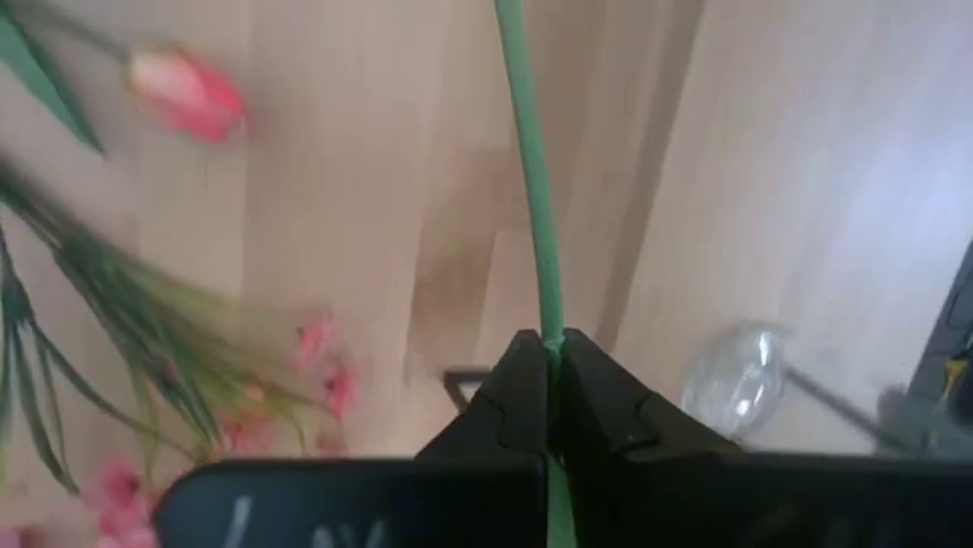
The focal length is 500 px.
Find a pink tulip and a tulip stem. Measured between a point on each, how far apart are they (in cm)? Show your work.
Pink tulip: pixel (184, 92), depth ≈ 19.6 cm
Tulip stem: pixel (107, 46), depth ≈ 20.7 cm
Offset across the image ≈ 4.6 cm
Depth offset = 20.7 − 19.6 = 1.1 cm
Distance = √(offset across the image² + depth offset²) = √(4.6² + 1.1²) = 4.7 cm
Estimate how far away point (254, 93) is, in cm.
23.2
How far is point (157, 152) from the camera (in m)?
0.224
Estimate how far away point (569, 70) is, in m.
0.288
